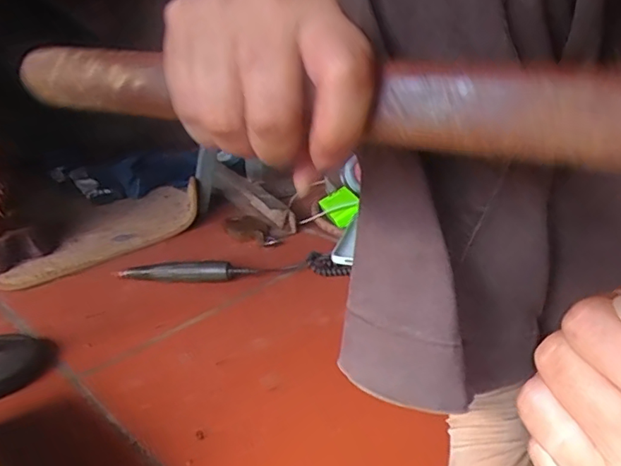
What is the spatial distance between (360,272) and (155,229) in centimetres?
71.7

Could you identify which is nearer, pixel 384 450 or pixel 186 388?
pixel 384 450

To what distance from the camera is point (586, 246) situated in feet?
0.988

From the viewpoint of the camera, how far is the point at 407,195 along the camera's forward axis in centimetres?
26.4

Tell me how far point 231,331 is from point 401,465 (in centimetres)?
26.9

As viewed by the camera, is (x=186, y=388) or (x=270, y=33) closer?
(x=270, y=33)

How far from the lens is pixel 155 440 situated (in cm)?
49.5

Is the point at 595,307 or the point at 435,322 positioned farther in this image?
the point at 435,322

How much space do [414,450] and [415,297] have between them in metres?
0.251

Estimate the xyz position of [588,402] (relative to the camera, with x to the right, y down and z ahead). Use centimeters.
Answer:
(8.1, 4.9, 14.9)

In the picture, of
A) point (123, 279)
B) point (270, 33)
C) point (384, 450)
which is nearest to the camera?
point (270, 33)

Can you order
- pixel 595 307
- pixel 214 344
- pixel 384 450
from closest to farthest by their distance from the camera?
1. pixel 595 307
2. pixel 384 450
3. pixel 214 344

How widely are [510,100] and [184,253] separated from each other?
0.772 metres

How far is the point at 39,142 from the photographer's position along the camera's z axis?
1.079 metres

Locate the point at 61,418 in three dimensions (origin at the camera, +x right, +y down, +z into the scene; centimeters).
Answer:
(-23.2, 17.4, 52.8)

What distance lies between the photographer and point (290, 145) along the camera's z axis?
20.1 centimetres

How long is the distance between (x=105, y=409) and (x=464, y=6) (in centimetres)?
49.1

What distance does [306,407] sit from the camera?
505mm

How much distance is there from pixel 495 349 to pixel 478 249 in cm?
8.0

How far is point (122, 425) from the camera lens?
518mm

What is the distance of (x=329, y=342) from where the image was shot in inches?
23.33

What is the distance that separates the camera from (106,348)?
25.58 inches

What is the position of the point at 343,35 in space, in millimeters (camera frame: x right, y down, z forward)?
(12, -68, 186)
